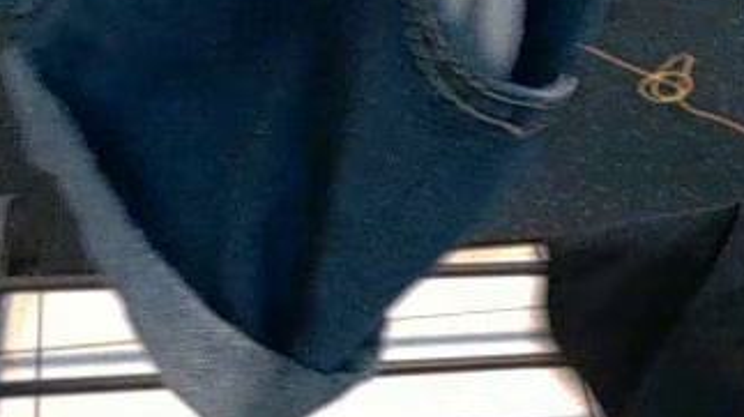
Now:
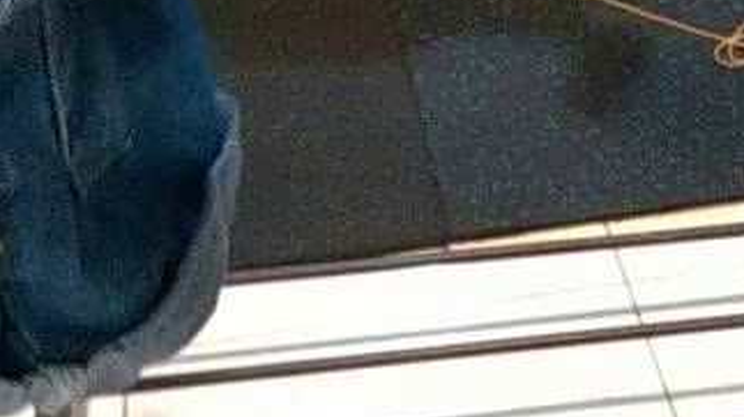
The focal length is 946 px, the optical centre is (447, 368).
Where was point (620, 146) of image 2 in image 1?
[550, 171]
